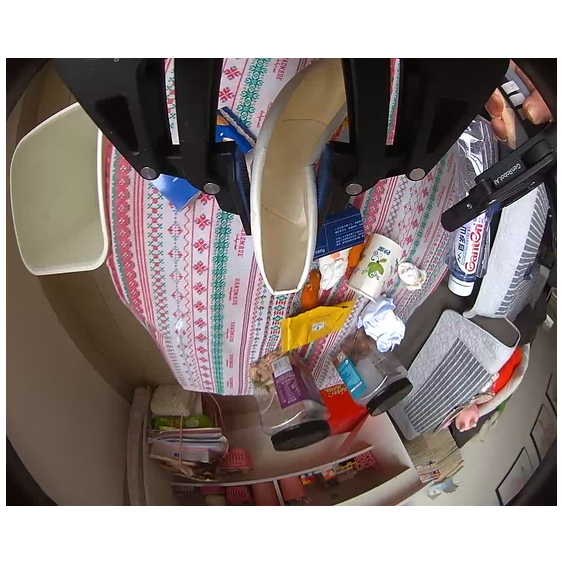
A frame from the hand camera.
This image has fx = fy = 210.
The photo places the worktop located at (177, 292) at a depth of 10.1 in.
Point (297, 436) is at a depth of 9.3 in.
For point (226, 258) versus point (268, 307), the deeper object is point (268, 307).
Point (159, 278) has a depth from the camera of 9.4 in.
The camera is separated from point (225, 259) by 9.8 in.
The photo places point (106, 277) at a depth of 18.0 in.
